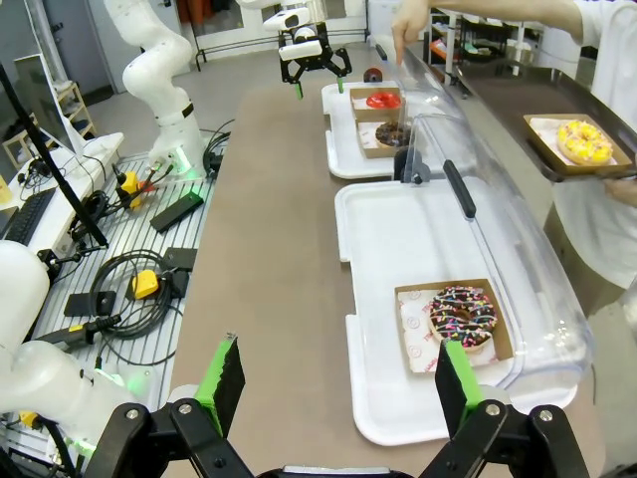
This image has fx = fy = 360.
1. camera to the point at (208, 151) distance pls
Use cm. A rough figure will do. Answer in JSON.
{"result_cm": 105}
2. How far apart are the point at (140, 139) and the point at (620, 214) in real space, point to point? Use cm. A rough figure will do. Answer in JSON.
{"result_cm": 317}
3. The point at (444, 182) or the point at (191, 141): which one is farther away from the camera? Answer in JSON.
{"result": "point at (191, 141)"}
